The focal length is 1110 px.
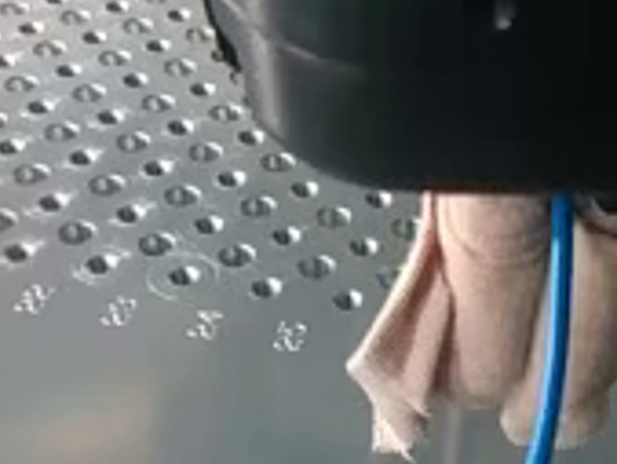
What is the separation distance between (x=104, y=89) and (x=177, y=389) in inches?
4.87

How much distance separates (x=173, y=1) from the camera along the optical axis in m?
0.378

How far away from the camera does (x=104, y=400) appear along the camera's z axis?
0.793 feet

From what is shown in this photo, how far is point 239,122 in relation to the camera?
12.72 inches

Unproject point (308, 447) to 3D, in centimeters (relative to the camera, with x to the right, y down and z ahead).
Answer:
(0.0, 4.5, 23.0)

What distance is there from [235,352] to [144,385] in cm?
2.1

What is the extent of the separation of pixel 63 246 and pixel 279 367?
6.8cm

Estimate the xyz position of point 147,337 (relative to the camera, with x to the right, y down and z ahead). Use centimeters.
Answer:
(-3.6, 2.4, 25.6)

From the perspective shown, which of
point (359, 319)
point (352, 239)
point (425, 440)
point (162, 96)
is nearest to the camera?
point (425, 440)

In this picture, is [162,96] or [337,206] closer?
[337,206]

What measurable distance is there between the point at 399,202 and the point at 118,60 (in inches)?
4.32

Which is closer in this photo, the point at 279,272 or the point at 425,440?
the point at 425,440

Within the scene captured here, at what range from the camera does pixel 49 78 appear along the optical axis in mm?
340

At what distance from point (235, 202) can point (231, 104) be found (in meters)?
0.047

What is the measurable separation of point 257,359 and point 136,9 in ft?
0.539

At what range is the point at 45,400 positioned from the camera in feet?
0.795

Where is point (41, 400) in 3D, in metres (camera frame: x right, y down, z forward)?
(-0.056, 0.036, 0.242)

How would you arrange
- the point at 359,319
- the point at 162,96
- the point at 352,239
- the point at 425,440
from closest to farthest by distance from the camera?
the point at 425,440, the point at 359,319, the point at 352,239, the point at 162,96

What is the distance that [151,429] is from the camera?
0.235 m

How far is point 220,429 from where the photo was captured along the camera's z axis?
9.22 inches

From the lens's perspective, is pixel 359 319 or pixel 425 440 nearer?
pixel 425 440

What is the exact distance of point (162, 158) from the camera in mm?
310

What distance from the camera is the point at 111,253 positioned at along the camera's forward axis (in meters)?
0.279
